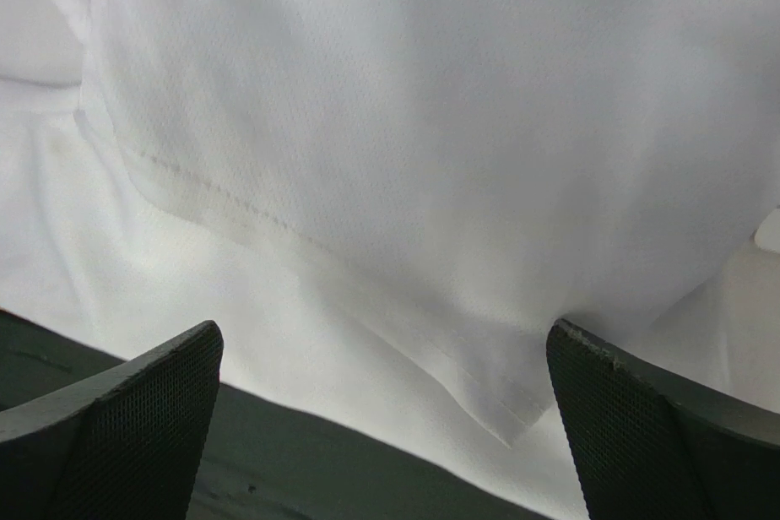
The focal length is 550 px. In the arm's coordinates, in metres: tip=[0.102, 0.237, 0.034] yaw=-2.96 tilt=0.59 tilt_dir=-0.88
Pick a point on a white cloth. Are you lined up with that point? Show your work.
White cloth: at (5, 211)
Spot straight below the gripper: (414, 294)
Error right in the image ≈ -0.171 m
Error up in the image ≈ 0.015 m
Image right, in the arm's axes = (cos(yaw), sin(yaw)) = (cos(-2.96), sin(-2.96)) = (-0.984, -0.181)
Image up, in the arm's axes = (-sin(yaw), cos(yaw)) = (0.181, -0.984)
Move = error right * image right + error up * image up = -0.171 * (-0.984, -0.181) + 0.015 * (0.181, -0.984) = (0.171, 0.016) m
Goal = tip + move = (0.102, 0.237) + (0.171, 0.016) = (0.273, 0.253) m
Length of the move = sqrt(0.171^2 + 0.016^2) = 0.172 m
Lined up (within 0.02 m)? 0.172 >= 0.02, so no
